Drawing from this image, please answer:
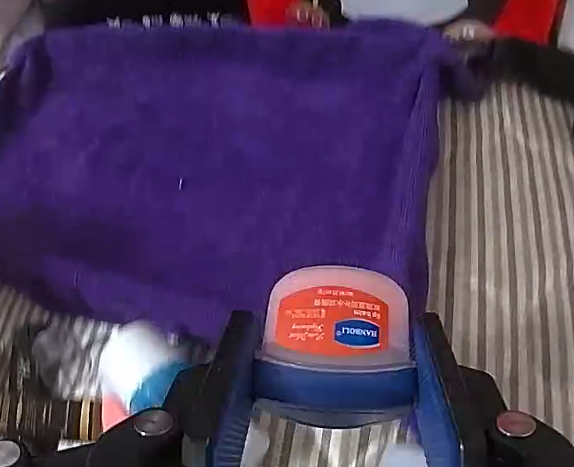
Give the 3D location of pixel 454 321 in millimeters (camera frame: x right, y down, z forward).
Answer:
(78, 42, 229)

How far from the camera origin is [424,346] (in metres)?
0.106

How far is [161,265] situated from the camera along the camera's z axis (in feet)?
0.878

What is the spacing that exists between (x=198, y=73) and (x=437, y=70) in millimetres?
172

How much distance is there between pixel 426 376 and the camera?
0.326ft

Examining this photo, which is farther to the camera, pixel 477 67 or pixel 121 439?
pixel 477 67

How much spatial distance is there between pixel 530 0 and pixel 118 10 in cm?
33.3

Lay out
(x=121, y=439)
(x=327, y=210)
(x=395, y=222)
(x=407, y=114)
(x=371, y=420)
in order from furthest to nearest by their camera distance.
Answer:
(x=407, y=114) → (x=327, y=210) → (x=395, y=222) → (x=371, y=420) → (x=121, y=439)

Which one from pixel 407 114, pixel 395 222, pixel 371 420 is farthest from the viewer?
pixel 407 114

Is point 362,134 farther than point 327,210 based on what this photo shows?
Yes

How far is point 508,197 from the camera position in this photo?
266 millimetres

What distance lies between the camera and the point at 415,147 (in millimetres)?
255

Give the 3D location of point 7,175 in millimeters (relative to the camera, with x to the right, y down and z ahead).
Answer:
(-207, -39, 333)

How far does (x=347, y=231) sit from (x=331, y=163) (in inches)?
1.93

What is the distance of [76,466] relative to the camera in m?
0.076

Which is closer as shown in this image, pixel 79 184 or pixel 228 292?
pixel 228 292

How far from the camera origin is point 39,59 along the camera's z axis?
1.238 feet

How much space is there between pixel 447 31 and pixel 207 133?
0.596 feet

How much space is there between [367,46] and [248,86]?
8.7cm

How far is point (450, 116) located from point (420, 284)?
0.142 meters

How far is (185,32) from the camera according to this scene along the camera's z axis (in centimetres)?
34.9

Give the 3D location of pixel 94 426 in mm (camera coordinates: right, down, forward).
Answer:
(-90, 89, 212)

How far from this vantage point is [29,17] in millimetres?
422
